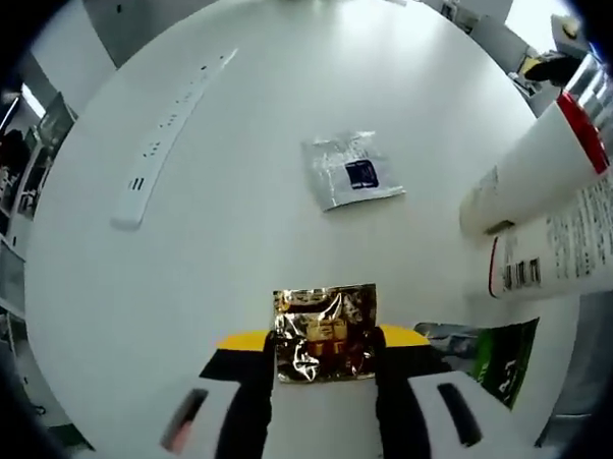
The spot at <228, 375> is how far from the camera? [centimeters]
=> 6.8 cm
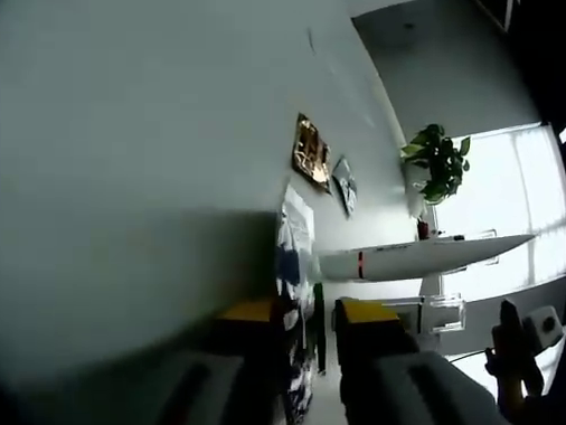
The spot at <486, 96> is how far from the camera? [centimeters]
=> 166.1 cm
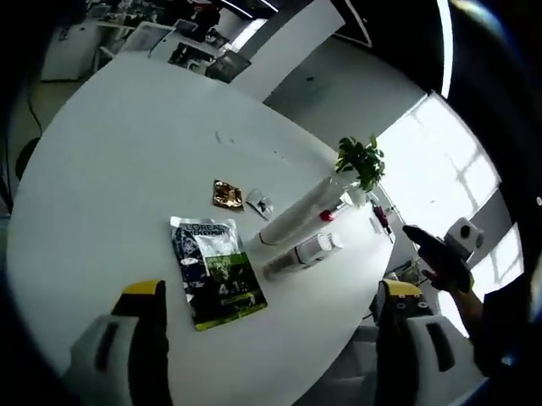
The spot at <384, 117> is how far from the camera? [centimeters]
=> 205.4 cm
